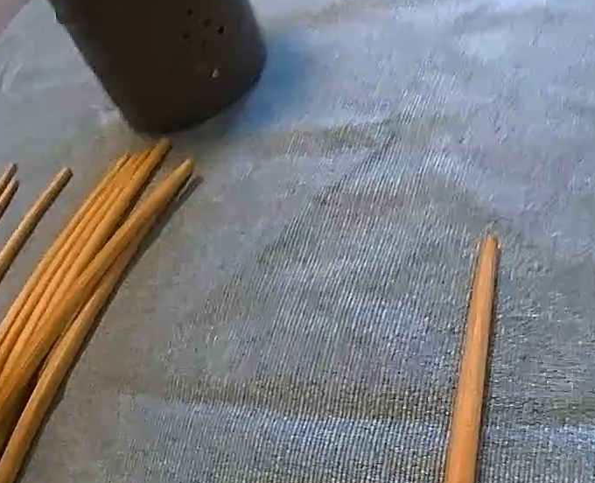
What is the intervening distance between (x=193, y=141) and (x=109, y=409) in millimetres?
115

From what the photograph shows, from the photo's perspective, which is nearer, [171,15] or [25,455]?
[25,455]

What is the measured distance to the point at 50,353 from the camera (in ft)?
0.60

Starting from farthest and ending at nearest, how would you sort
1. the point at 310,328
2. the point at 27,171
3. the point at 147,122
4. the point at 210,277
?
the point at 27,171, the point at 147,122, the point at 210,277, the point at 310,328

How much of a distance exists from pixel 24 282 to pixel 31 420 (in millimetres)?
71

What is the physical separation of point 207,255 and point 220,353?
0.04m

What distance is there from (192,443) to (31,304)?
9.9cm

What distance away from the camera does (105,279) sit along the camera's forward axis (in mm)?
191

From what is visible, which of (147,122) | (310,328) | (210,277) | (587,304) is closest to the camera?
(587,304)

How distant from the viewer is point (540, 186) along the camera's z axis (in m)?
0.16

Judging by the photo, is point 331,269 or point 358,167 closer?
point 331,269

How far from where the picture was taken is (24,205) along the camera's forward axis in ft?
0.83

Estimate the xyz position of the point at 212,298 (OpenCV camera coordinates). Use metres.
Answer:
(-0.028, 0.017, 0.173)

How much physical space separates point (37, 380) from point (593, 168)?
0.681 ft

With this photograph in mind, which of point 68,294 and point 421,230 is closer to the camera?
point 421,230

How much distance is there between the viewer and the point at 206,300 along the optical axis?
0.17 meters

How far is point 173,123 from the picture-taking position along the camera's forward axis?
0.23m

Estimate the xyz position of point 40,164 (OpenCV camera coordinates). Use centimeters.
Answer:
(-14.1, -4.8, 26.9)

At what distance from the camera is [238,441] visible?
0.464 feet

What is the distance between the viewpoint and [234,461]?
0.14m

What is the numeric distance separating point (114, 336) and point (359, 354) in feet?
0.29

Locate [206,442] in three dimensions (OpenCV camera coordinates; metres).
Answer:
(-0.028, 0.055, 0.145)

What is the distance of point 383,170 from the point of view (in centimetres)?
18.1
